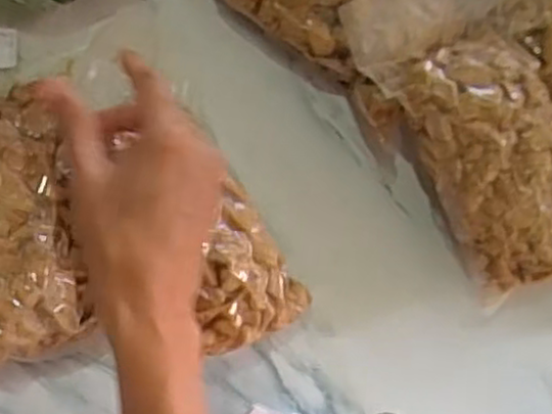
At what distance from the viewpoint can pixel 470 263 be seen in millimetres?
515

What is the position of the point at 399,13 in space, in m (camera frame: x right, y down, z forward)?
(0.068, -0.112, 0.467)

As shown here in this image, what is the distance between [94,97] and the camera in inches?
16.88

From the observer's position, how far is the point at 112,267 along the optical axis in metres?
0.33

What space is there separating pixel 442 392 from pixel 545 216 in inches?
5.49

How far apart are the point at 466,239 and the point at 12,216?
289 millimetres

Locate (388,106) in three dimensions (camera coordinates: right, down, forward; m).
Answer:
(0.066, -0.061, 0.488)

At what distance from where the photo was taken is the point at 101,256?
0.33 metres

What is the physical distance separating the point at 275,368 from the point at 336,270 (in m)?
0.08

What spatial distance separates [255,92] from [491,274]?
0.20 meters

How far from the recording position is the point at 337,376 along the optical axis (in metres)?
0.51

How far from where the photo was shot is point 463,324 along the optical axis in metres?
0.54

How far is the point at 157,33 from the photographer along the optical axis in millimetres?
495

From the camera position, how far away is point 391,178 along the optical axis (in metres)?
0.54

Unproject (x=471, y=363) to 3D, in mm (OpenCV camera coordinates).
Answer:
(133, 112, 543)

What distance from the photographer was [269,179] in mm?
508
